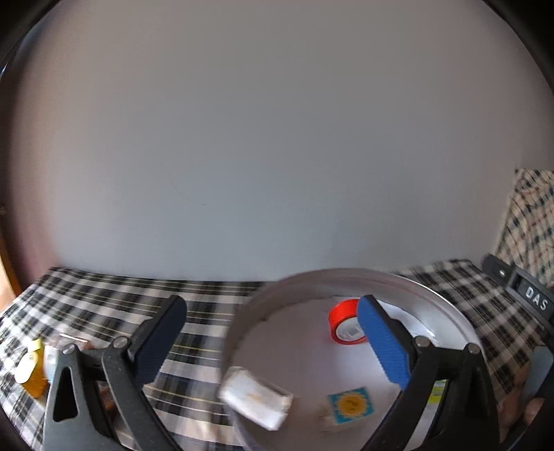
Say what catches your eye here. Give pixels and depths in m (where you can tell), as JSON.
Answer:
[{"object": "red tape roll", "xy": [342, 323]}, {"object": "blurred white box", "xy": [256, 399], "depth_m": 0.098}, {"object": "small sun-print card", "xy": [349, 404]}, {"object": "round metal basin", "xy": [346, 274], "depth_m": 0.278}]

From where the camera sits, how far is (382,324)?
0.258 feet

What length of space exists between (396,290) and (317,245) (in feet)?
0.502

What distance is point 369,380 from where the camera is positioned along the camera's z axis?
164 millimetres

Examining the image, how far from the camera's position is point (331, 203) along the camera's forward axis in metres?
0.330

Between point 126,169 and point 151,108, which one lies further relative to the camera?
point 126,169

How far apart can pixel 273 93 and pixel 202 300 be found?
0.339m

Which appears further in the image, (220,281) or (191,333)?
(220,281)

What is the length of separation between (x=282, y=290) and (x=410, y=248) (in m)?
0.294

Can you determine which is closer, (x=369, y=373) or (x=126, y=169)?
(x=369, y=373)

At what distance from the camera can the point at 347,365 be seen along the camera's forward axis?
0.618 feet

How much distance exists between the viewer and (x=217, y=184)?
12.49 inches

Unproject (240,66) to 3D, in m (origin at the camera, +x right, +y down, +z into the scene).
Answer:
(-0.047, -0.261, 0.246)

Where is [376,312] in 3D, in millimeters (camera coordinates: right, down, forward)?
(50, 36, 87)

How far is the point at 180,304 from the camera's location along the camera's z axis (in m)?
0.095

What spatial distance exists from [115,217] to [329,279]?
1.295 feet

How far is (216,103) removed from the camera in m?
0.271

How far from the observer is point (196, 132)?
287mm
